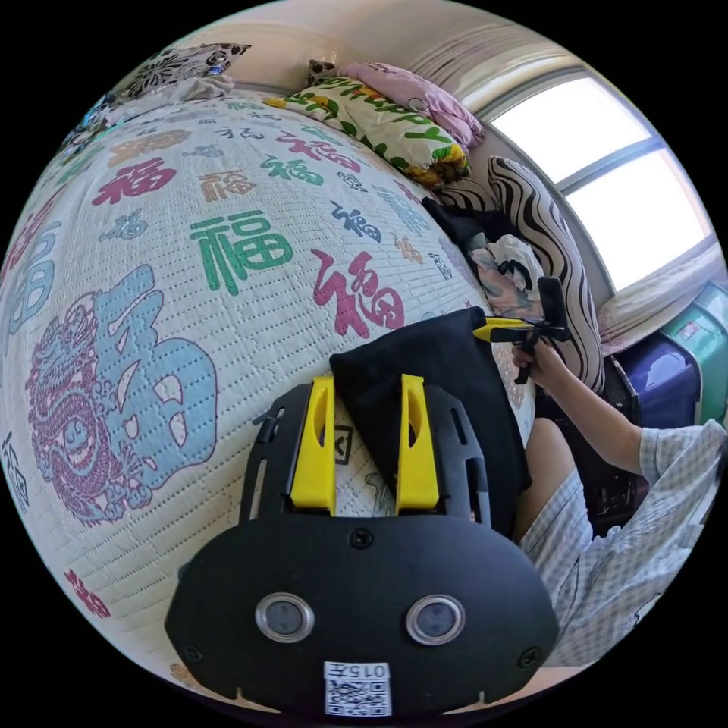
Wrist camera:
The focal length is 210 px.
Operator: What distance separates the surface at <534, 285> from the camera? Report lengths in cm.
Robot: It's about 48.0 centimetres away.
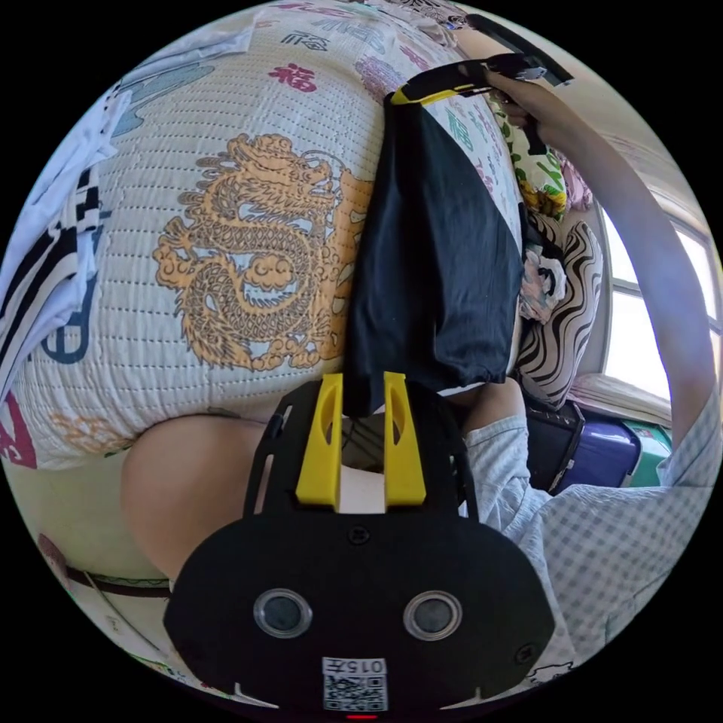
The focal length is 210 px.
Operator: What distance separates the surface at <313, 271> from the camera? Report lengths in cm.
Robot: It's about 13.9 centimetres away.
